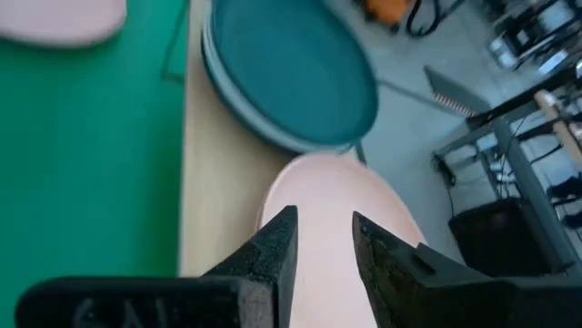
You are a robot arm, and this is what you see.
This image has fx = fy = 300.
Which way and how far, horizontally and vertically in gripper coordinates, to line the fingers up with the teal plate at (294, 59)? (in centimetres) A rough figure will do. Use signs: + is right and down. (-1, -5)
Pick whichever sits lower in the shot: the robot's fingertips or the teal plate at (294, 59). the robot's fingertips
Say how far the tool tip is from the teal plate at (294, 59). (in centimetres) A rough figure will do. 22
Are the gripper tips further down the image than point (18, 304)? no
